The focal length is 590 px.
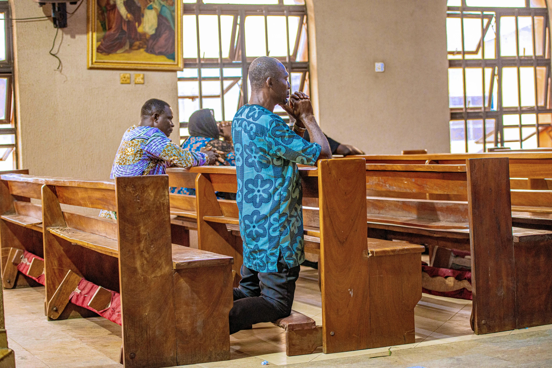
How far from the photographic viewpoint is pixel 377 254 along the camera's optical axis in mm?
2773

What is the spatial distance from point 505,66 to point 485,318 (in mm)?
7235

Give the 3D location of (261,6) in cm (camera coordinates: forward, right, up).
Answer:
(819, -20, 248)

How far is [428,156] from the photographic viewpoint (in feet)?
14.6

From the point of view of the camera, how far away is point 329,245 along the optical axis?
2.70 m

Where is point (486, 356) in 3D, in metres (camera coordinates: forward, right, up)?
(2.58, 0.93, -0.76)

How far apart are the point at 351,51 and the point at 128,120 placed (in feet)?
10.7

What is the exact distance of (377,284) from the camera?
2.80 metres

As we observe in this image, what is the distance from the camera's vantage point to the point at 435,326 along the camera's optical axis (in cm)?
322

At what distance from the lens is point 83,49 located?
6.87 meters

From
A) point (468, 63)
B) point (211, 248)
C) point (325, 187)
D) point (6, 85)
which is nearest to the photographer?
point (325, 187)

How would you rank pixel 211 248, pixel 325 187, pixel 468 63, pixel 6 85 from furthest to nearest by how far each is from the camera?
1. pixel 468 63
2. pixel 6 85
3. pixel 211 248
4. pixel 325 187

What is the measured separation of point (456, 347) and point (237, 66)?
6105mm

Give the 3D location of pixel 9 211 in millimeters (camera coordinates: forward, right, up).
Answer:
(4883, -2219, -228)

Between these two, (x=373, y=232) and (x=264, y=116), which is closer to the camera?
(x=264, y=116)

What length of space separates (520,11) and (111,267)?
8.02 metres

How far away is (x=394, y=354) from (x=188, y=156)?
182 centimetres

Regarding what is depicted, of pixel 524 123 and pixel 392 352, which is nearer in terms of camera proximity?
pixel 392 352

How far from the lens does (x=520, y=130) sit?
30.6 ft

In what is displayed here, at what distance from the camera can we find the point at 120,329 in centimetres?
338

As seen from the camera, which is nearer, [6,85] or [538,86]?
[6,85]

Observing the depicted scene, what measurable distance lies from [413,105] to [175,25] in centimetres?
362

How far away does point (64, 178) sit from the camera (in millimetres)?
3658
